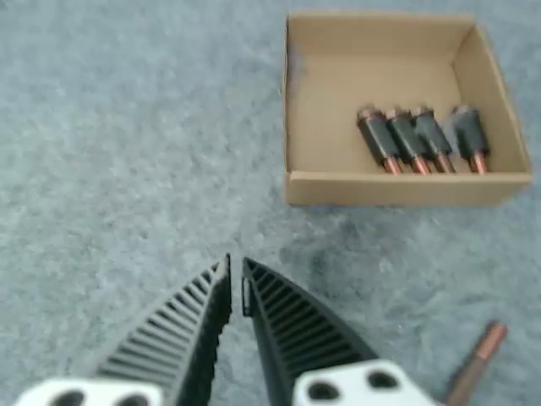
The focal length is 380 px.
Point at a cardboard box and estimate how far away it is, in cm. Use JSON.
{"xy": [406, 189], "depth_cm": 23.1}
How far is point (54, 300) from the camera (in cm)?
22.8
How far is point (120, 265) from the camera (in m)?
0.237
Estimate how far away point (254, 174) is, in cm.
26.2
